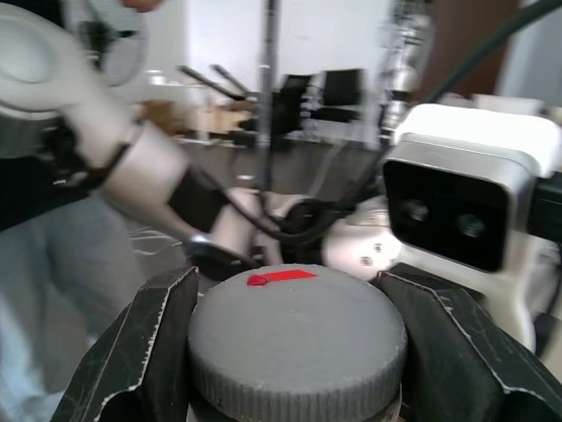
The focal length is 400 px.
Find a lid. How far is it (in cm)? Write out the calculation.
Position in the image: (296, 334)
Edge pixels: (189, 344), (404, 354)
Apparent span = sqrt((404 - 189)^2 + (354 - 344)^2) = 215 px
True span: about 4.1 cm
Distance from the camera = focal length * true span / apparent span = 400 * 4.1 / 215 = 7.6 cm
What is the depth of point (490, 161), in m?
0.114
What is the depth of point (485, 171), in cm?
11.1
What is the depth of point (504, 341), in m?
0.065
